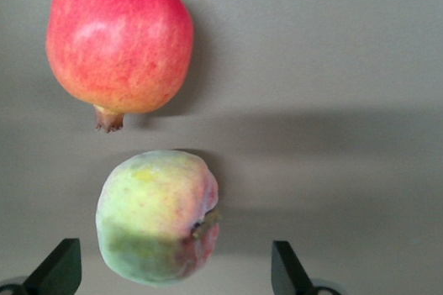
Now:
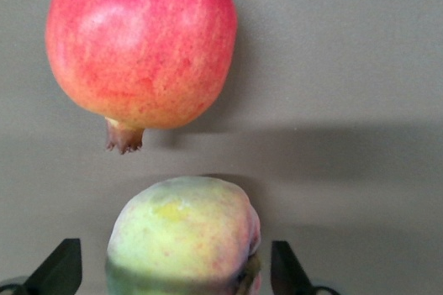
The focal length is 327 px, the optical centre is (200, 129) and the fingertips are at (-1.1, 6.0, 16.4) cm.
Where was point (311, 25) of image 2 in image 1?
[257, 29]
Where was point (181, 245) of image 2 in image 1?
[152, 198]
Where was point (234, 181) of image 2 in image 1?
[197, 154]
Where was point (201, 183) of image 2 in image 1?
[169, 154]
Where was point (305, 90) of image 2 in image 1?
[254, 81]
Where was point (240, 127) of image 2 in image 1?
[202, 111]
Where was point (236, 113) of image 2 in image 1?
[199, 100]
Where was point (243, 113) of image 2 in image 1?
[204, 100]
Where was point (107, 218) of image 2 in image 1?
[96, 186]
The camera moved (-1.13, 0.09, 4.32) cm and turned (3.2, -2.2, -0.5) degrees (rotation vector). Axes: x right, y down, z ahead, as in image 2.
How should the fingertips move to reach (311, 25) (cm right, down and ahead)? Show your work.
Match in image 1: (257, 29)
Lens distortion: small
With the camera's turn undone = (257, 29) rotated by (-3.2, 2.2, 0.5) degrees = (270, 49)
Shift in x = 270 − 311 = -41 px
Pixels from centre = 270 − 200 = 70 px
Depth = (focal length × move right − pixels from centre × move ahead) / shift = (327 × (-1.13) − 70 × 4.32) / (-41) = (-369.51 − 302.4) / (-41) = -671.91 / (-41) = 16.4 cm
Right of the camera = (x − centre x) × depth / focal length = (311 − 200) × 16.4 / 327 = 5.6 cm
Down from the camera = (y − centre y) × depth / focal length = (25 − 129) × 16.4 / 327 = -5.2 cm
From the fingertips = (right, down, depth) − fingertips = (5.6, -5.2, 16.4) − (-1.1, 6.0, 16.4) = (6.7, -11.2, 0.0) cm
Would the fingertips close on that exact spot? no
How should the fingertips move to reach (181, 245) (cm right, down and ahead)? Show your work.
Match in image 1: (152, 198)
Lens distortion: small
With the camera's turn undone = (152, 198) rotated by (-3.2, 2.2, 0.5) degrees = (164, 217)
Shift in y = 217 − 245 = -28 px
Pixels from centre = 217 − 129 = 88 px
Depth = (focal length × move down − pixels from centre × move ahead) / shift = (327 × 0.09 − 88 × 4.32) / (-28) = (29.43 − 380.16) / (-28) = -350.73 / (-28) = 12.5 cm
Right of the camera = (x − centre x) × depth / focal length = (181 − 200) × 12.5 / 327 = -0.7 cm
Down from the camera = (y − centre y) × depth / focal length = (245 − 129) × 12.5 / 327 = 4.4 cm
From the fingertips = (right, down, depth) − fingertips = (-0.7, 4.4, 12.5) − (-1.1, 6.0, 16.4) = (0.4, -1.6, -3.9) cm
Would the fingertips close on that exact spot? no
